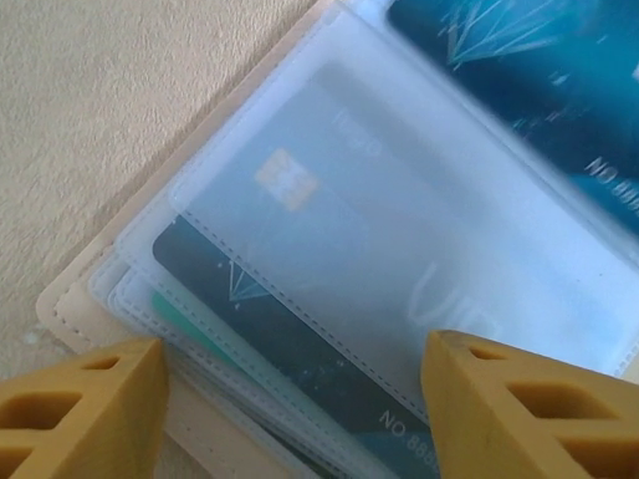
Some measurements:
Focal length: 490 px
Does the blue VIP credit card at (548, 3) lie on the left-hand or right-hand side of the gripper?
Right.
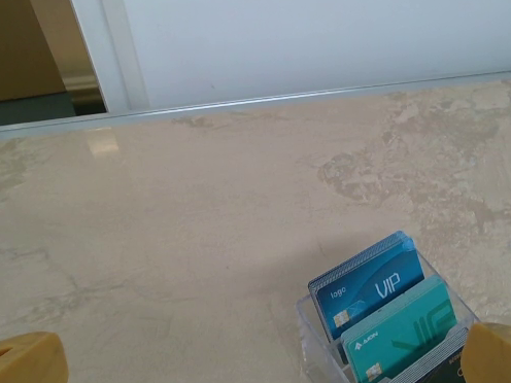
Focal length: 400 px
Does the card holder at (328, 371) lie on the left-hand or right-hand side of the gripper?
Right.
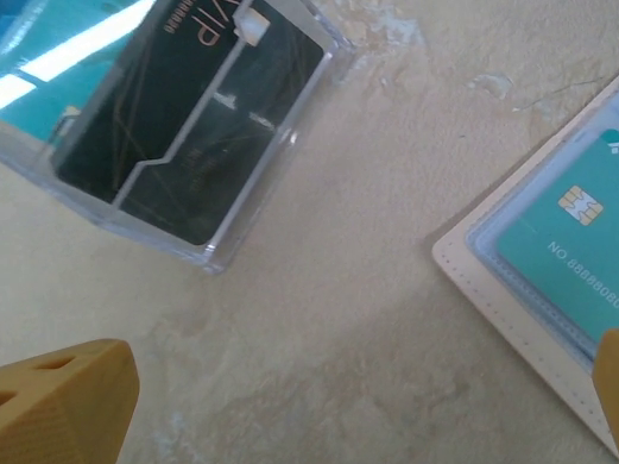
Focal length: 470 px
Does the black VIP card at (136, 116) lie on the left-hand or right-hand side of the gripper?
Left.
